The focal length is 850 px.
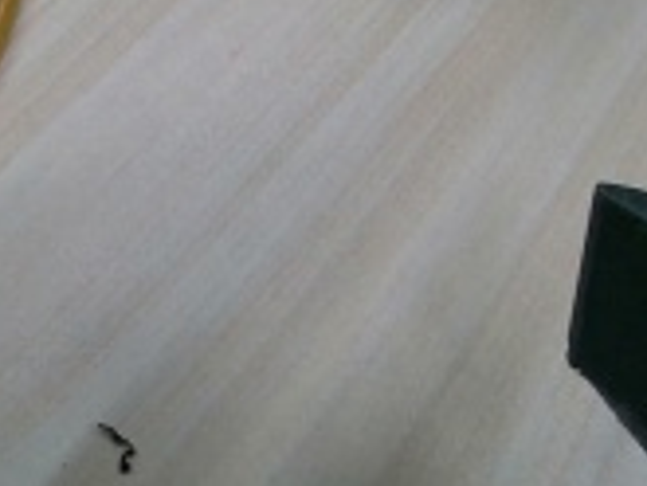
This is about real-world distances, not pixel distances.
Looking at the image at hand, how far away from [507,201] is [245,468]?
6.6cm

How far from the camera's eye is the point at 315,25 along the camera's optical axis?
0.563 feet

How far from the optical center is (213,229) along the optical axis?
14.8 cm

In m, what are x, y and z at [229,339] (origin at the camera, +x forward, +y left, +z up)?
(0.140, 0.016, -0.016)

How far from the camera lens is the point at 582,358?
10.4 cm

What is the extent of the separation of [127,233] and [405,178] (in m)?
0.051

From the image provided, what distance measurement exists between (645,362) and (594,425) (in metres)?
0.051

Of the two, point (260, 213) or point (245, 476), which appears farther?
point (260, 213)

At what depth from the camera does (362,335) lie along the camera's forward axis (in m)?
0.143

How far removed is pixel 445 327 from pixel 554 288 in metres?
0.021

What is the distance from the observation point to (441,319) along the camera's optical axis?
0.146m

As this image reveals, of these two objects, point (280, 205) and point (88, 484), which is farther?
point (280, 205)

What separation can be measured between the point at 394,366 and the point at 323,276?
1.9cm

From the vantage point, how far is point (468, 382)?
0.142m

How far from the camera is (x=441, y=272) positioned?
150 mm

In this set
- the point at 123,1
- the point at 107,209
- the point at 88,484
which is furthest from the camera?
the point at 123,1

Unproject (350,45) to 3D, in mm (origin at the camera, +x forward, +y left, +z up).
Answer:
(170, -5, 40)

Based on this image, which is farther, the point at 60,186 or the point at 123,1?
the point at 123,1

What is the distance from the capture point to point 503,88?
0.169 m

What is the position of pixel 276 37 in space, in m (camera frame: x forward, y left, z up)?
(0.169, 0.010, 0.041)

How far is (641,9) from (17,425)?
0.145 m

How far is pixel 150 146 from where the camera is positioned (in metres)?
0.154

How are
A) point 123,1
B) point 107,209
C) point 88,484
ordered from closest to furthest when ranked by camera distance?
point 88,484 → point 107,209 → point 123,1
